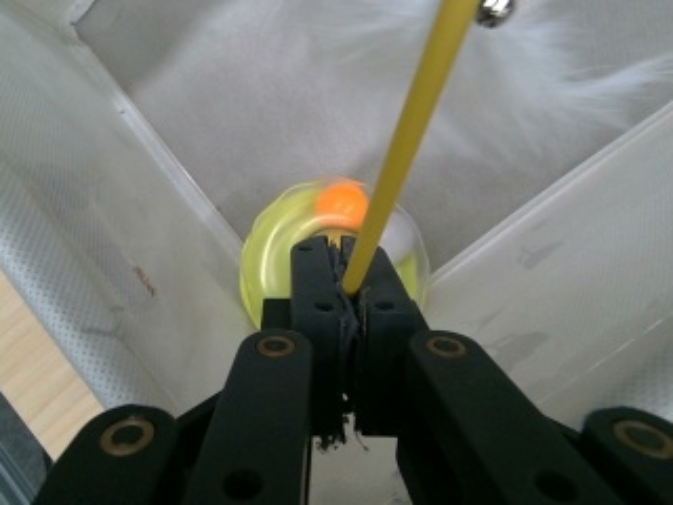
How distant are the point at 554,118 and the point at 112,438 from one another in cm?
27.9

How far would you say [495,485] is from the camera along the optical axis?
50 mm

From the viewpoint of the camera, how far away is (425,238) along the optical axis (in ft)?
0.894

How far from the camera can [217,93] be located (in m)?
0.272

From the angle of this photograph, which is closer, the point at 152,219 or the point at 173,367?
the point at 173,367

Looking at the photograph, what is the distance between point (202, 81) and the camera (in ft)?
0.890

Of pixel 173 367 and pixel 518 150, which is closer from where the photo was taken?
pixel 173 367

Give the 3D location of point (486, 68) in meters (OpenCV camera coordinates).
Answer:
(0.085, -0.105, 0.269)

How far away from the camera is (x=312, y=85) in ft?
0.887

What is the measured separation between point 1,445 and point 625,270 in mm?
1210

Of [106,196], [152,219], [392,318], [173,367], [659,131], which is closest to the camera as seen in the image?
[392,318]

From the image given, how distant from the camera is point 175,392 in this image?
0.341ft

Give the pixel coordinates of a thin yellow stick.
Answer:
[406, 135]

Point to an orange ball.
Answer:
(343, 198)

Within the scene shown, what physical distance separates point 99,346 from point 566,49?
28.5cm

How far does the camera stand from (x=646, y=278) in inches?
4.98

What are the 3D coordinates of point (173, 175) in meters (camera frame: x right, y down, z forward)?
(-0.100, -0.047, 0.271)

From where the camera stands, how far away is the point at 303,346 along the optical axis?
0.075 metres
